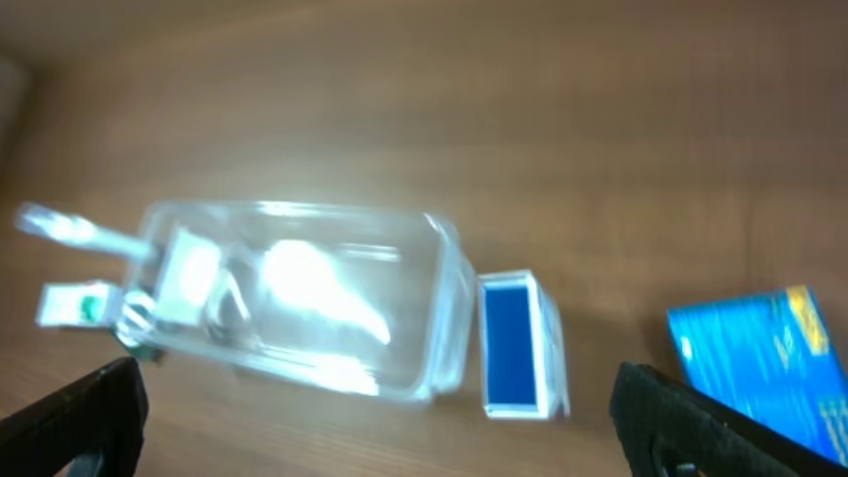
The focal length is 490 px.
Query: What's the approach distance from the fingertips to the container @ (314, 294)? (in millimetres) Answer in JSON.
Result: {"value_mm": 335}
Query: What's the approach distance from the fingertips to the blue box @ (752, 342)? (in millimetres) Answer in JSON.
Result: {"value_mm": 171}
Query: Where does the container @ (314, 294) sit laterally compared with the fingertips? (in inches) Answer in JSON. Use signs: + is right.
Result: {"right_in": -3.1}
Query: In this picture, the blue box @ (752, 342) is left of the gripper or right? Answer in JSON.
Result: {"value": "right"}
